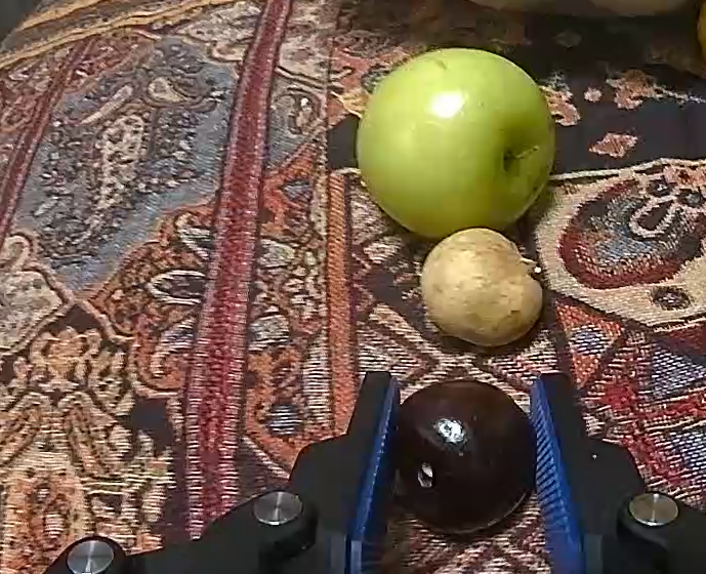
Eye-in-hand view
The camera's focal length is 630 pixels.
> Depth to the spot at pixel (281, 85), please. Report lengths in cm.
22.0 centimeters.
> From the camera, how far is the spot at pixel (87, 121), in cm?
Roughly 23.6 centimeters.
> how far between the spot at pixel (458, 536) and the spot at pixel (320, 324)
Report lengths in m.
About 0.062 meters.
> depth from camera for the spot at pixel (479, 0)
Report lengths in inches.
Roughly 7.5 inches.
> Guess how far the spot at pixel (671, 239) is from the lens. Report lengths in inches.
Its depth is about 5.7 inches.
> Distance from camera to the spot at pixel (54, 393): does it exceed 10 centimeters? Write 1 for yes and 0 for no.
1
